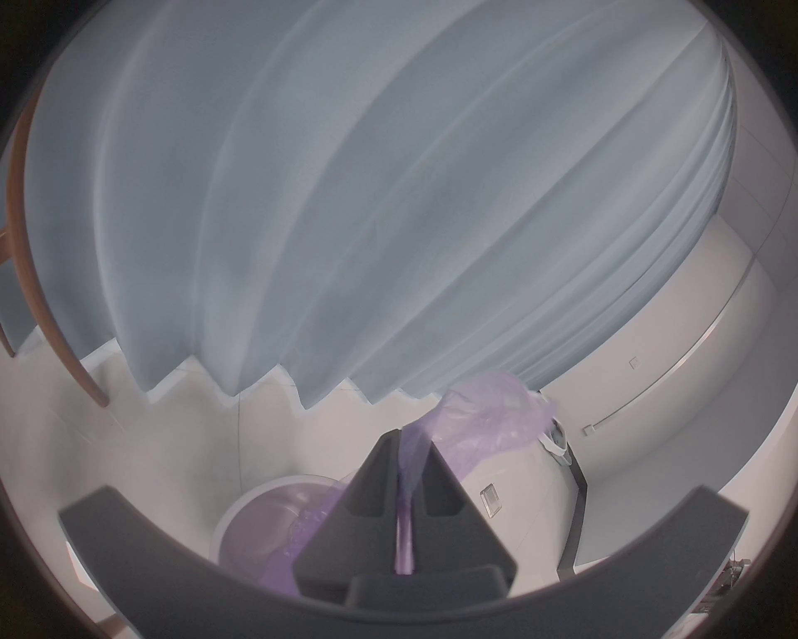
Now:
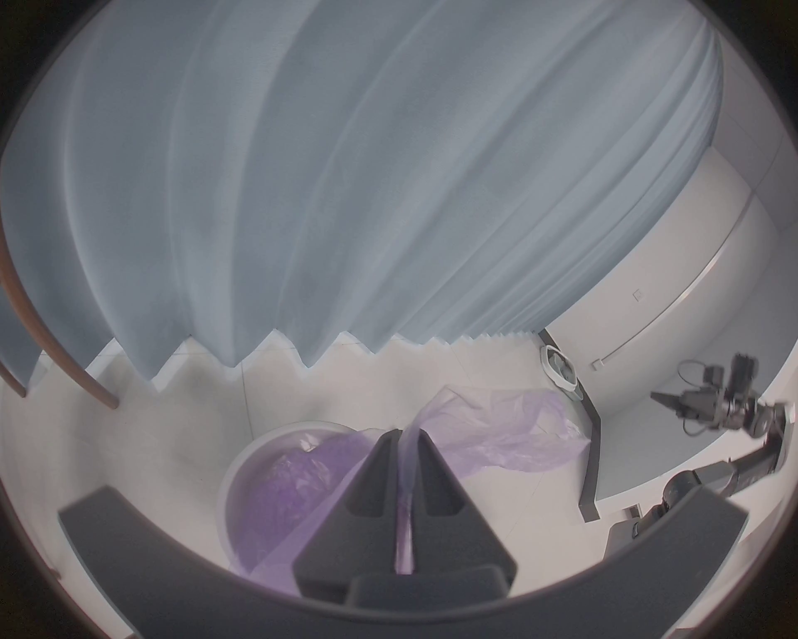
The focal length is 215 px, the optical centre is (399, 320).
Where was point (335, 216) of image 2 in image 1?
[364, 274]
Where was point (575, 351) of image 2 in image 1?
[567, 415]
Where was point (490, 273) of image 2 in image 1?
[496, 340]
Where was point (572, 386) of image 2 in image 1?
[562, 450]
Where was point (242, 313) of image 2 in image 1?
[255, 350]
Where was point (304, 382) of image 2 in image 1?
[300, 422]
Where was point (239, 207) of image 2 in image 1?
[279, 258]
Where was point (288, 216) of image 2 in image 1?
[320, 267]
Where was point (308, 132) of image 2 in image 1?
[358, 195]
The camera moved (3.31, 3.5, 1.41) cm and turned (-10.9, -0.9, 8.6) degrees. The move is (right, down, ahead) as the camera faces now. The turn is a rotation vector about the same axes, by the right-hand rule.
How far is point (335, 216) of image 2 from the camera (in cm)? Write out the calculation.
Same point in image 1: (364, 274)
Lens distortion: too large to triangulate
Estimated depth ≈ 30.7 cm
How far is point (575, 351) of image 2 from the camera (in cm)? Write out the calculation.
Same point in image 1: (567, 415)
Lens distortion: too large to triangulate
Estimated depth ≈ 157.9 cm
